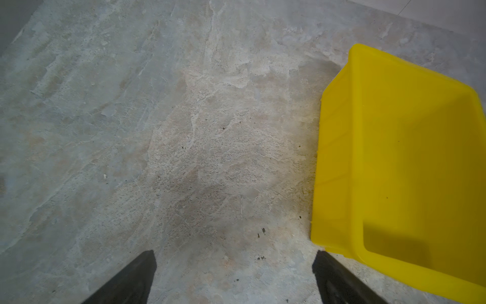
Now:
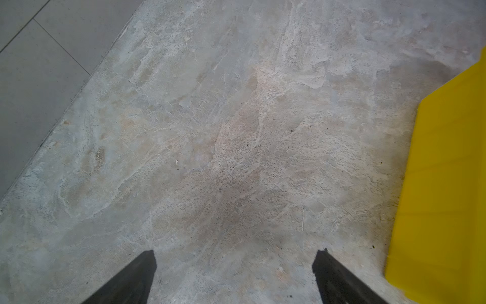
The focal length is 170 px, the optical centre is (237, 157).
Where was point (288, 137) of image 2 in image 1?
[221, 135]
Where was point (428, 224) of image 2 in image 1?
[330, 188]
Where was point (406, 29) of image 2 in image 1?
[308, 36]
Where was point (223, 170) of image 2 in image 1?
[159, 176]
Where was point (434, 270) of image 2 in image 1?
[334, 222]
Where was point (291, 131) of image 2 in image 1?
[223, 128]
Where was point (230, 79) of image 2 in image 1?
[158, 84]
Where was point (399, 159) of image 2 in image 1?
[312, 141]
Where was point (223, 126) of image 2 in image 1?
[155, 132]
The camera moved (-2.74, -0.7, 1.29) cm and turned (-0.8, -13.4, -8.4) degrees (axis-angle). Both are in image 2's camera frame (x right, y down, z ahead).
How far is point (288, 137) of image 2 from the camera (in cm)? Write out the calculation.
Match in image 1: (221, 135)
Lens distortion: small
Corrected for the turn = (221, 135) rotated by (0.8, 13.4, 8.4) degrees = (264, 133)
Shift in x = 264 - 288 = -24 px
Pixels from centre = 264 - 237 = 27 px
Depth = (focal length · move right - pixels from centre · move ahead) / shift = (170 · (-2.74) - 27 · 1.29) / (-24) = (-465.8 - 34.83) / (-24) = -500.63 / (-24) = 20.9 cm
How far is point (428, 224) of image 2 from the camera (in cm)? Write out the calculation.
Match in image 1: (330, 188)
Lens distortion: small
Corrected for the turn = (330, 188) rotated by (0.8, 13.4, 8.4) degrees = (383, 210)
Shift in x = 383 - 428 = -45 px
Pixels from centre = 383 - 237 = 146 px
Depth = (focal length · move right - pixels from centre · move ahead) / shift = (170 · (-2.74) - 146 · 1.29) / (-45) = (-465.8 - 188.34) / (-45) = -654.14 / (-45) = 14.5 cm
